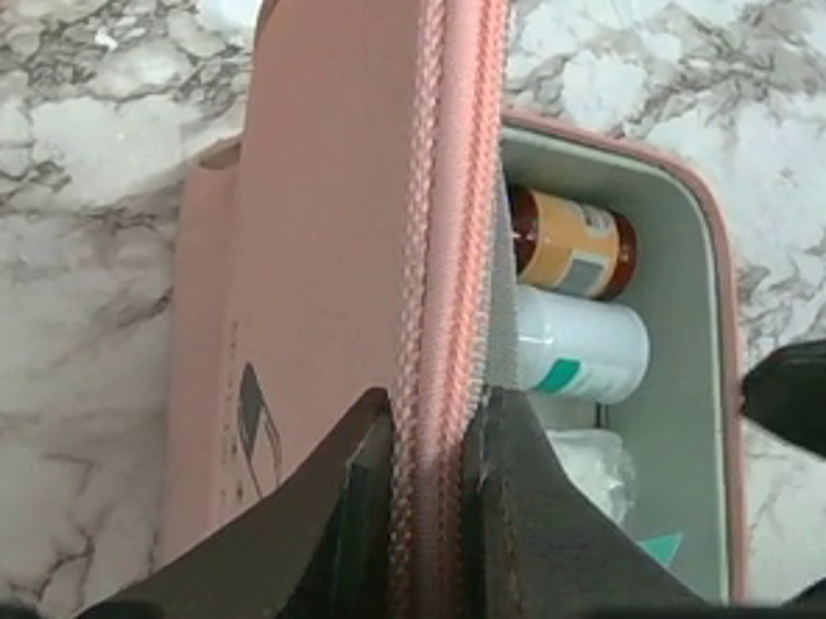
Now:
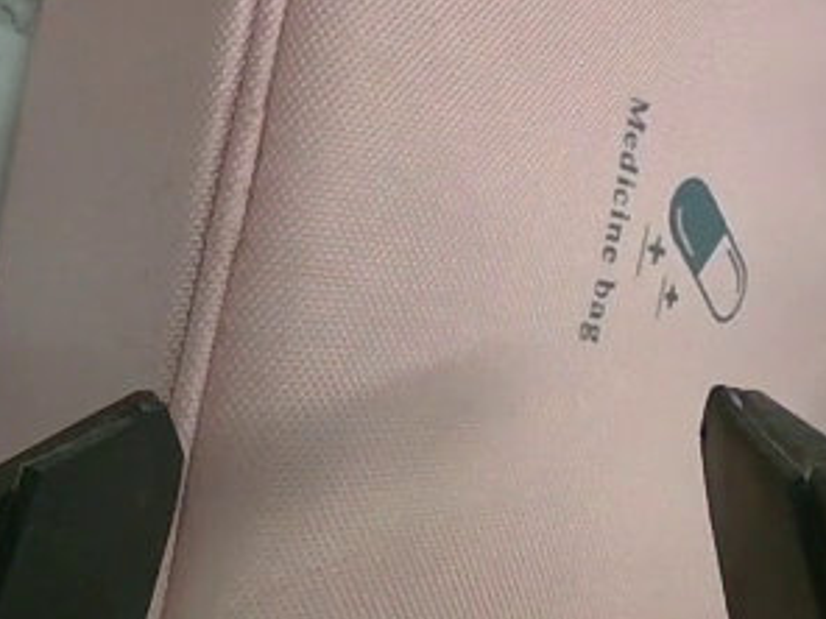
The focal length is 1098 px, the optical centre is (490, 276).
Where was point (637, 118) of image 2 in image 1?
hidden
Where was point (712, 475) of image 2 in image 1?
on the gripper
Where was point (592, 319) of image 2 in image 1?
hidden
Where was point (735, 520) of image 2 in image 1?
on the gripper
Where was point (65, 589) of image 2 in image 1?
on the gripper
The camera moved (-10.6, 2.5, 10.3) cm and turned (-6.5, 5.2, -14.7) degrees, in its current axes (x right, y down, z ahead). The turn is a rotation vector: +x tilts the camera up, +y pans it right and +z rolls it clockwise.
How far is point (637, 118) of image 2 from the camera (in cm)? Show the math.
Match in image 1: hidden, so can't triangulate
Depth ≈ 22.8 cm
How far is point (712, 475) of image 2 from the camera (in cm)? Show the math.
Match in image 1: it moves with the camera, so can't triangulate
Depth ≈ 14.4 cm
